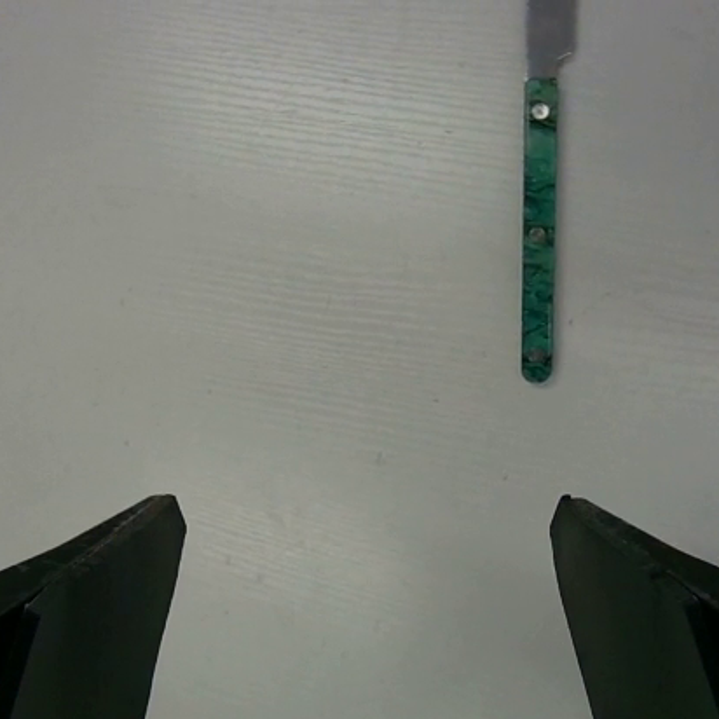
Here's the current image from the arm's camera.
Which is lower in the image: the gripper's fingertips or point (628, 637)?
Point (628, 637).
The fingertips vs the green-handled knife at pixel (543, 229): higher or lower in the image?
Lower.
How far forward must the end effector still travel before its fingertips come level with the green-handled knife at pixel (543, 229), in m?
Approximately 0.147m.
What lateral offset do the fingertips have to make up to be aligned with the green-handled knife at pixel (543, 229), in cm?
Right: 6.9cm.
